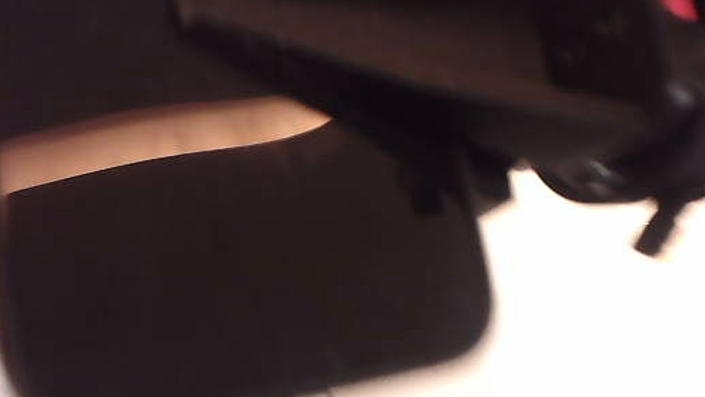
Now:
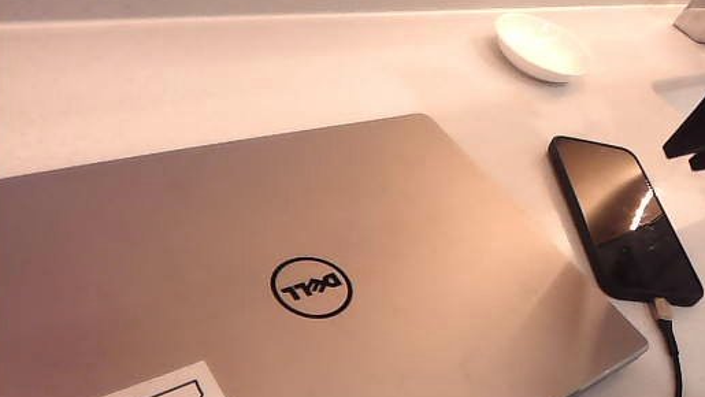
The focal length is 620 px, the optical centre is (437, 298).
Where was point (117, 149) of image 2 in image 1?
out of view
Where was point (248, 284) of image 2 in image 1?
out of view
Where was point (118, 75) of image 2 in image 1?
out of view
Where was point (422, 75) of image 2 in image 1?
out of view
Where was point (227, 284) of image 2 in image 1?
out of view
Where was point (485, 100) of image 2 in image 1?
out of view
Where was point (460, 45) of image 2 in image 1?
out of view
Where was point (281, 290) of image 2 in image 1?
out of view
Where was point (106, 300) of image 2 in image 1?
out of view
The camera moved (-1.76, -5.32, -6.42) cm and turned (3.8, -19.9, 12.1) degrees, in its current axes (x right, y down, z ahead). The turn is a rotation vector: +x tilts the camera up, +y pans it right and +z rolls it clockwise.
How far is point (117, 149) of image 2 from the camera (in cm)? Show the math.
Match in image 1: out of view, so can't triangulate
Depth ≈ 35.6 cm
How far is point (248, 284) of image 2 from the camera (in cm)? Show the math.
Match in image 1: out of view, so can't triangulate
Depth ≈ 29.7 cm
